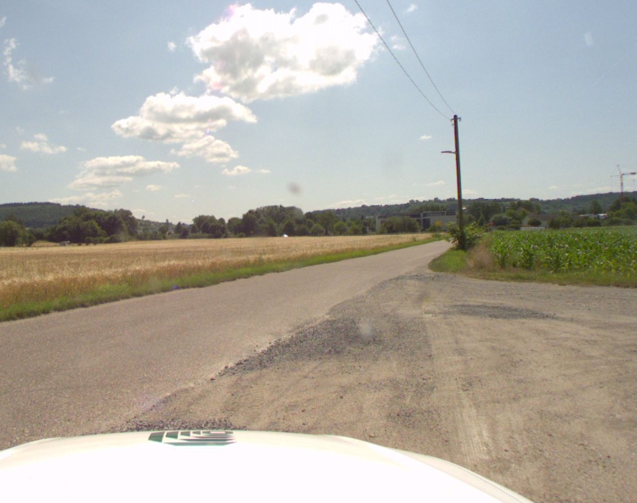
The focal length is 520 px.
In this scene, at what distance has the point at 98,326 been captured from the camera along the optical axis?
25.4 ft

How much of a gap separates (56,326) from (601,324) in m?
8.28

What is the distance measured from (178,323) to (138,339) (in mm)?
1375

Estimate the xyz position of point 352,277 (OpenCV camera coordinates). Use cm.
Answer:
(84, 80, 1679)

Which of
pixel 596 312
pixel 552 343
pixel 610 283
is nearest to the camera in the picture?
pixel 552 343

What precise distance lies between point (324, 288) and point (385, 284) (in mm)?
1814

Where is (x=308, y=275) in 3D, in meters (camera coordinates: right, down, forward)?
(-0.50, 0.77, 17.83)

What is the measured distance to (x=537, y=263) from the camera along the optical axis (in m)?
20.1

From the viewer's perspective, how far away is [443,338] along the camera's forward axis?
755cm

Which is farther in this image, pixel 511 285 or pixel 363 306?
pixel 511 285

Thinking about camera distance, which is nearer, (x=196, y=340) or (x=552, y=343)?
(x=196, y=340)

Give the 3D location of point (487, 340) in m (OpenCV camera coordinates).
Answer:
(2.04, 1.14, 7.57)

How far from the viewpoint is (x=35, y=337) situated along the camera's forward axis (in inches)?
267

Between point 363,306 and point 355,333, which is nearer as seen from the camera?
point 355,333

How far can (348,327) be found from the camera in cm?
840

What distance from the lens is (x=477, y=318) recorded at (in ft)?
31.0

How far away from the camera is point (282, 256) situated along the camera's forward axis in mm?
25897

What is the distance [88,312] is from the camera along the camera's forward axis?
917 centimetres

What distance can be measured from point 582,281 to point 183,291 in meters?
9.77

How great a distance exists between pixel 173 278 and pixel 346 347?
10.3 metres

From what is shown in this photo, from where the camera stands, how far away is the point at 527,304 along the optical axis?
11.4 m

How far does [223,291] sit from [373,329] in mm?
5812

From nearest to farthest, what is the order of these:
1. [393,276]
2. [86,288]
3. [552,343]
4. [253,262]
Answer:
[552,343] → [86,288] → [393,276] → [253,262]
